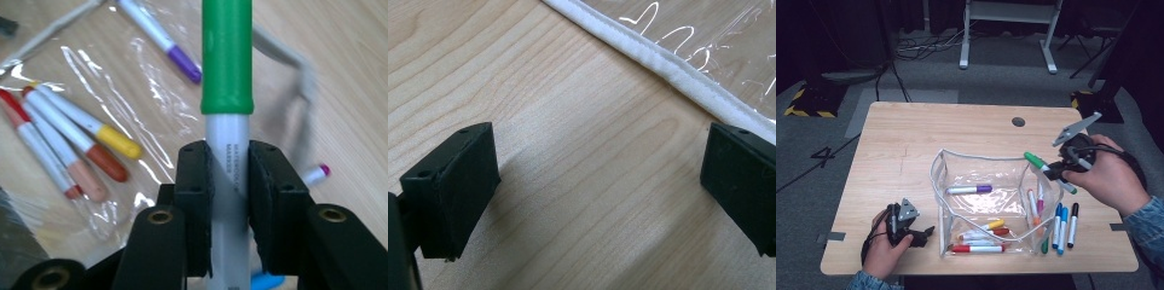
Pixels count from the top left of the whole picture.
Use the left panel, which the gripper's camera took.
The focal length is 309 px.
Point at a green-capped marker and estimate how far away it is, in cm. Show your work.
Pixel: (227, 59)
Edge pixels: (203, 44), (251, 44)
Size in the image = 251 - 203 = 48 px
Actual size: about 1.7 cm
Distance = focal length * actual size / size in the image = 309 * 1.7 / 48 = 10.9 cm
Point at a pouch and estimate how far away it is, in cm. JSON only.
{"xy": [134, 65], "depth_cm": 33.9}
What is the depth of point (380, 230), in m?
0.33
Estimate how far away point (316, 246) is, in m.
0.07
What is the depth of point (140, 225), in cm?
6.8
